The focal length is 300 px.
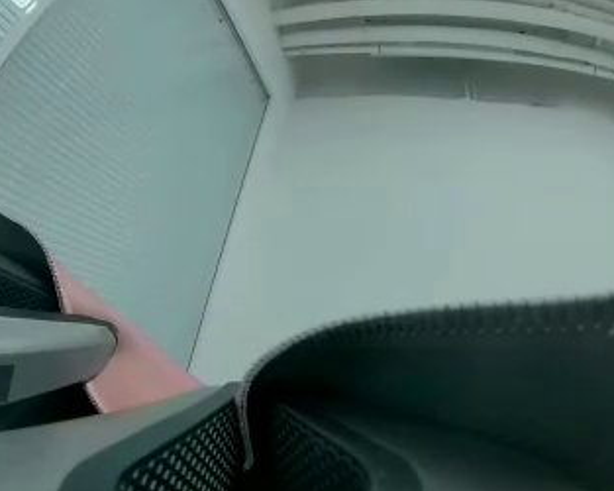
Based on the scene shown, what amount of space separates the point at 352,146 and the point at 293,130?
341mm

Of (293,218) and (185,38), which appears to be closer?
(185,38)

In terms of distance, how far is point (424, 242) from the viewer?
1.14m

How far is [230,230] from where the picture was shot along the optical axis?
3.737 ft

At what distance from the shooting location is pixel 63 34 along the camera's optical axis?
386 millimetres

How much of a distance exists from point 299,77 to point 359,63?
0.38m

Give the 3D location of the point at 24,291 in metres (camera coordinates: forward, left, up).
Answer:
(0.104, 0.135, -0.023)

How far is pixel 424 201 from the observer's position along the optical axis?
3.945 ft

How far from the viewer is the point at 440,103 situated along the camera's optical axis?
1.38 metres

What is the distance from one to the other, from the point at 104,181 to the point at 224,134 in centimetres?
53.8

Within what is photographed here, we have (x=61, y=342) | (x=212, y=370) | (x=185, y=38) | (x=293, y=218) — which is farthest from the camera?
(x=293, y=218)

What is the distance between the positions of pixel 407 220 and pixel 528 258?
0.49m

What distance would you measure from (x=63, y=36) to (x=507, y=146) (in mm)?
1595

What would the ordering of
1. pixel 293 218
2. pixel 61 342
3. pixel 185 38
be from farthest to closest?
pixel 293 218
pixel 185 38
pixel 61 342

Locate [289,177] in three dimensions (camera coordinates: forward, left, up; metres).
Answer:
(1.389, 0.080, 0.323)

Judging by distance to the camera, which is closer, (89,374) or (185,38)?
(89,374)

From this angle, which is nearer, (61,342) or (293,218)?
(61,342)

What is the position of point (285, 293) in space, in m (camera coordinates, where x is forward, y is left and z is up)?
(1.149, 0.082, -0.189)

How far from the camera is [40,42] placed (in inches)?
13.67

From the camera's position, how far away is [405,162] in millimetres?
1299

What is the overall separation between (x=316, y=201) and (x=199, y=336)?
0.76m

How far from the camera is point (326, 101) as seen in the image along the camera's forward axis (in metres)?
1.56

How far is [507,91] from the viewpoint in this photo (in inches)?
51.12
